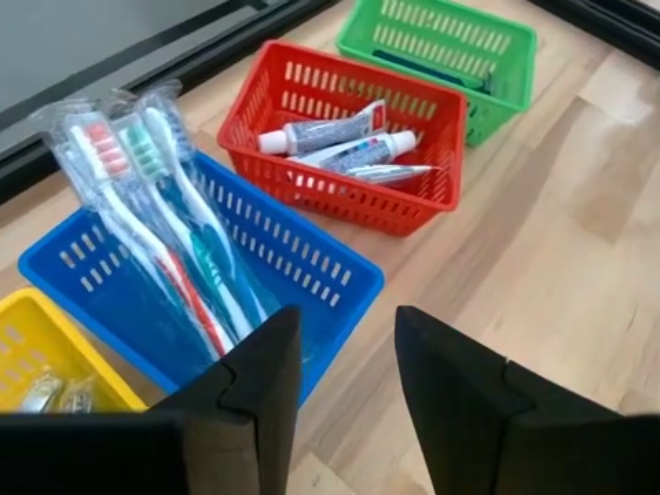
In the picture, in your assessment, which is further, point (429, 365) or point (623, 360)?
point (623, 360)

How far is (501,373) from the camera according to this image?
71 millimetres

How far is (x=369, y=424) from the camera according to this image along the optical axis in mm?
254

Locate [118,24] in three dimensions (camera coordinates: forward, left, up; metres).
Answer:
(1.681, 0.818, 0.865)

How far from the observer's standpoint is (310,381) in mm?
205

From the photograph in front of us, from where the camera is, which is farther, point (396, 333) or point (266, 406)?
point (396, 333)

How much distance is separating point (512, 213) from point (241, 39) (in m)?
0.269

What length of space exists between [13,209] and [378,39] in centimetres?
33.8

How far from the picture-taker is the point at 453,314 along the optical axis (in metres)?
0.300

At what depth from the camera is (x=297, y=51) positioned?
1.077 feet

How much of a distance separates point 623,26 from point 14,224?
613 millimetres

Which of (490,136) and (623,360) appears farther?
(490,136)

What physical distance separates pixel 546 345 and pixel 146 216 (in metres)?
0.262

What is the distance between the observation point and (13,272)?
26.0 centimetres

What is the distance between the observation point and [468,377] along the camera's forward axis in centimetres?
7.0

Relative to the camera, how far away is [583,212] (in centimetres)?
36.8

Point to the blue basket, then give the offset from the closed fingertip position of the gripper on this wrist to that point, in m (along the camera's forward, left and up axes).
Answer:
(281, 261), offset (0.172, 0.036, 0.011)

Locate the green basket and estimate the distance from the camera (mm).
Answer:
[437, 48], 419 mm

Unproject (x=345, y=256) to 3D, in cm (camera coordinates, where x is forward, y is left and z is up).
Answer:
(24.4, -0.8, -0.5)

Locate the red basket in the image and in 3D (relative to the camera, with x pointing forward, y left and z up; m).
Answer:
(281, 96), at (0.355, 0.040, 0.120)
